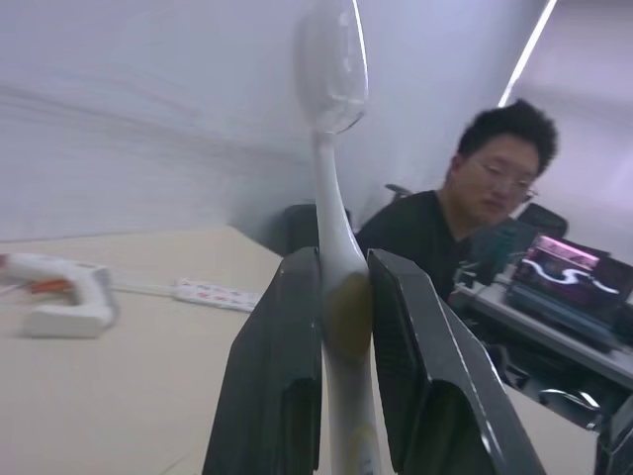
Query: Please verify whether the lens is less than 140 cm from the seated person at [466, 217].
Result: Yep.
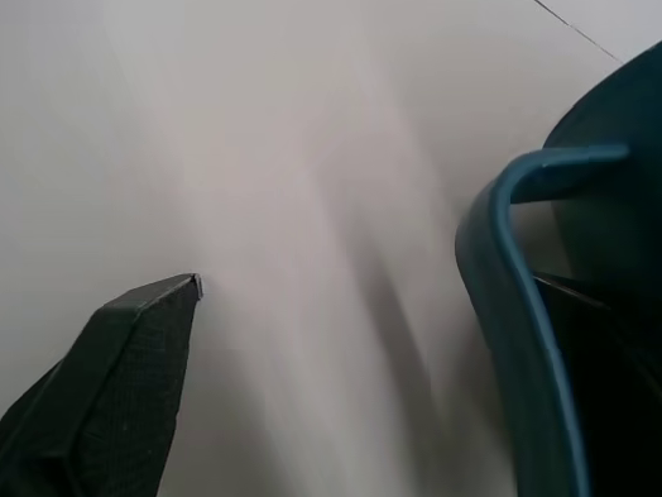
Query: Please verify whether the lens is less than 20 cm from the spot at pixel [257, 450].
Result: Yep.
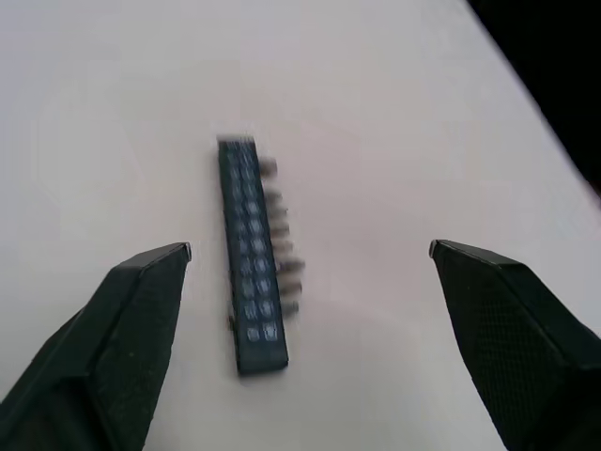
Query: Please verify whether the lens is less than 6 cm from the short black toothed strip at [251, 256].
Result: Nope.
